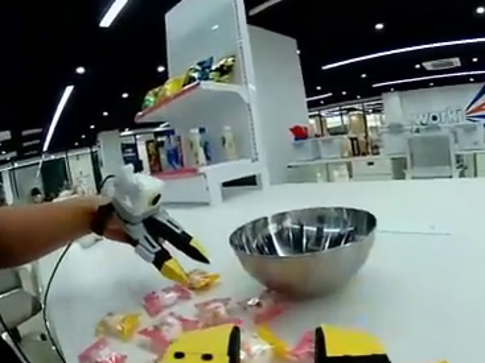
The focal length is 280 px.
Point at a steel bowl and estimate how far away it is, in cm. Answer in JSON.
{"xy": [278, 259], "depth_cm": 28.8}
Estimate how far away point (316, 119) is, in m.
5.94
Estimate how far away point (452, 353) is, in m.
0.19
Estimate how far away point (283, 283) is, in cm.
30.8
